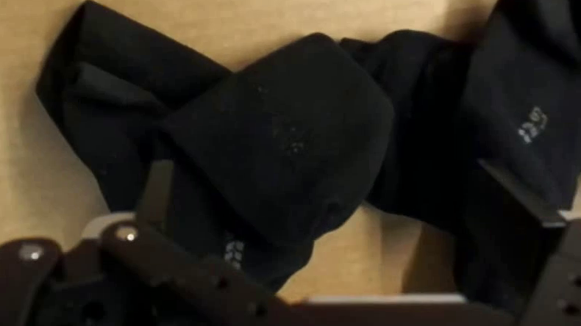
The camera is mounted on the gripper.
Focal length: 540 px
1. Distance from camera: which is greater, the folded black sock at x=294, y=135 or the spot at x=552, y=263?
The folded black sock at x=294, y=135
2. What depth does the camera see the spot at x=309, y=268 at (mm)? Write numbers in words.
Two hundred sixty-seven millimetres
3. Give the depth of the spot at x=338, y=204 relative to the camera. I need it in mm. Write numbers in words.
Two hundred eleven millimetres
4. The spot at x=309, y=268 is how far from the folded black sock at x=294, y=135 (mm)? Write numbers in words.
Eighty-four millimetres
